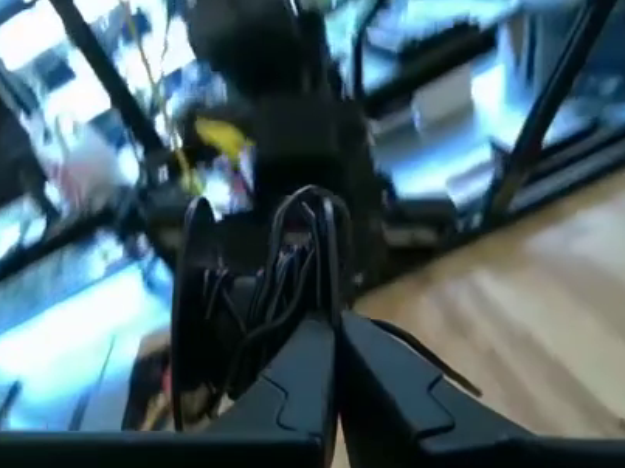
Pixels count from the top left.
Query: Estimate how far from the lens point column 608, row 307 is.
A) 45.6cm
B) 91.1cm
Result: A
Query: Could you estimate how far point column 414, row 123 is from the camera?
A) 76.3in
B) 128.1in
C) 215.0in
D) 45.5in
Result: B
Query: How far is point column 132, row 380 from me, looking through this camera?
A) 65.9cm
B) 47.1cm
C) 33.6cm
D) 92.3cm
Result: A
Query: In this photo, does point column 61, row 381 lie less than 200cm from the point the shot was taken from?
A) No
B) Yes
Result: A
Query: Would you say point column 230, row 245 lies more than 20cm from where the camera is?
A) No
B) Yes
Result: B
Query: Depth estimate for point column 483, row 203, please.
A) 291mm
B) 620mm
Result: B
